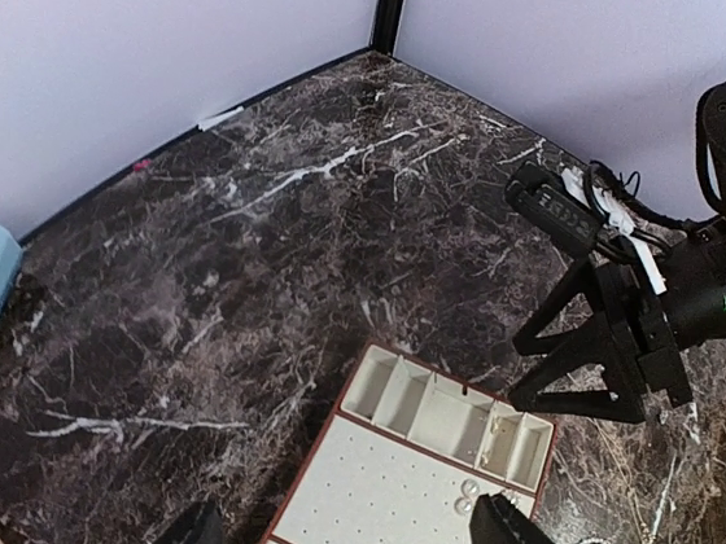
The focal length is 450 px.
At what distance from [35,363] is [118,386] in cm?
8.0

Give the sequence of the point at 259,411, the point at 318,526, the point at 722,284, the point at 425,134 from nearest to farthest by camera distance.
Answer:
the point at 722,284 → the point at 318,526 → the point at 259,411 → the point at 425,134

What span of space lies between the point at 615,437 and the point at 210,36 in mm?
558

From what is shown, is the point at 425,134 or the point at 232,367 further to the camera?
the point at 425,134

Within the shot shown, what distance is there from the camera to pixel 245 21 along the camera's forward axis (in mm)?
450

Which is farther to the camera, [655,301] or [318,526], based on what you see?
[318,526]

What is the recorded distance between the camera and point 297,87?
1.782 feet

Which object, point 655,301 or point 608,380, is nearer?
point 655,301

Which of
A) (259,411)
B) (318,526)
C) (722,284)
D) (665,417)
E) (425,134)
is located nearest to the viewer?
(722,284)

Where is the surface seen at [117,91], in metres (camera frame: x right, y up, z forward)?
(-0.239, 0.181, 0.368)

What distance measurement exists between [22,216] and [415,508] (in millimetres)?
430

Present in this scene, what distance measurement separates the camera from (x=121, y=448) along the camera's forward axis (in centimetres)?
25.6

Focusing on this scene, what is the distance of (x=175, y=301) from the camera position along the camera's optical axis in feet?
1.09

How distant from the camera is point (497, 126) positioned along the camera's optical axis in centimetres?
55.4

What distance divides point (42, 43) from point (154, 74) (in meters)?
0.14

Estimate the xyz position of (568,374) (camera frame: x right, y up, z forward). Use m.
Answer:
(0.175, -0.086, 0.344)

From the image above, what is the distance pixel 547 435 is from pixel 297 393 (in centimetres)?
18.4

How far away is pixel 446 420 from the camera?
11.87 inches

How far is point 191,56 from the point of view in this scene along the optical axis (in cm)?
42.0

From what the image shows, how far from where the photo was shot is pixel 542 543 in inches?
2.63

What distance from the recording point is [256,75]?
1.709 ft

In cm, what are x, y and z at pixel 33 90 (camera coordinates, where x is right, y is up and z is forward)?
(-28.3, 16.2, 28.9)

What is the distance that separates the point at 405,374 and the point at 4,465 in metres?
0.30
